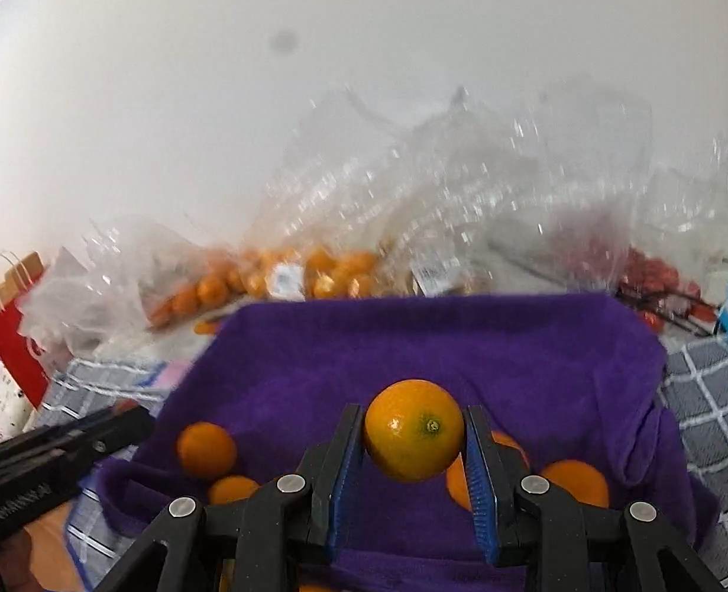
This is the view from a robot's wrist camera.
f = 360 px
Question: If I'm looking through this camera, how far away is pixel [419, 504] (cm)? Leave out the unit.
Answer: 17.2

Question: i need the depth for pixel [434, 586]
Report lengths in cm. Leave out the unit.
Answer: 11.6

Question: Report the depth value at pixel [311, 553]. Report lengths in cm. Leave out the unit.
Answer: 6.3

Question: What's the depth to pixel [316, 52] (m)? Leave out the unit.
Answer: 0.352

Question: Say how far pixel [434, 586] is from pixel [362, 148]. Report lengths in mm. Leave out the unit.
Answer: 354

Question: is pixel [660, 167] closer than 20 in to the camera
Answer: yep

